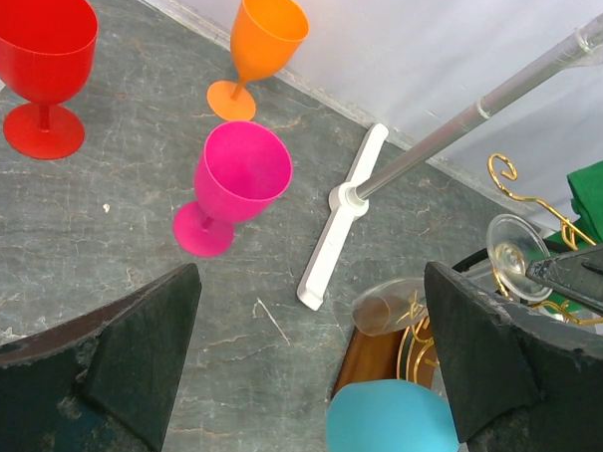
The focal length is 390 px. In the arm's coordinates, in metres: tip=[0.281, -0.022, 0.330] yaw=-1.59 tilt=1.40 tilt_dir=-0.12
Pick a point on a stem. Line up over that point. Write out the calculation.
Stem: pixel (45, 119)
Spot straight below the gripper: (162, 368)
Offset right in the picture: about -0.166 m
Offset up in the picture: about 0.238 m
Picture right, in the arm's axes = (cos(yaw), sin(yaw)) = (cos(-1.59), sin(-1.59)) = (-0.019, -1.000)
Picture up, in the arm's axes = (-sin(yaw), cos(yaw)) = (1.000, -0.019)
Move = offset right * picture right + offset up * picture up = -0.166 * (-0.019, -1.000) + 0.238 * (1.000, -0.019) = (0.241, 0.161) m
Goal = tip + move = (0.281, -0.022) + (0.241, 0.161) = (0.522, 0.139) m
Distance to move = sqrt(0.241^2 + 0.161^2) = 0.290 m
Lined up before the move (within 0.02 m)? 0.290 >= 0.02, so no
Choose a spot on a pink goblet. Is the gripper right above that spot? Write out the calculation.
Pink goblet: pixel (244, 167)
Spot straight below the gripper: (162, 368)
Offset right in the picture: about 0.033 m
Offset up in the picture: about 0.191 m
Picture right, in the arm's axes = (cos(yaw), sin(yaw)) = (cos(-1.59), sin(-1.59)) = (-0.019, -1.000)
Picture up, in the arm's axes = (-sin(yaw), cos(yaw)) = (1.000, -0.019)
Move = offset right * picture right + offset up * picture up = 0.033 * (-0.019, -1.000) + 0.191 * (1.000, -0.019) = (0.190, -0.037) m
Goal = tip + move = (0.281, -0.022) + (0.190, -0.037) = (0.471, -0.059) m
Distance to move = sqrt(0.190^2 + (-0.037)^2) = 0.194 m
Lined up (within 0.02 m)? 0.194 >= 0.02, so no
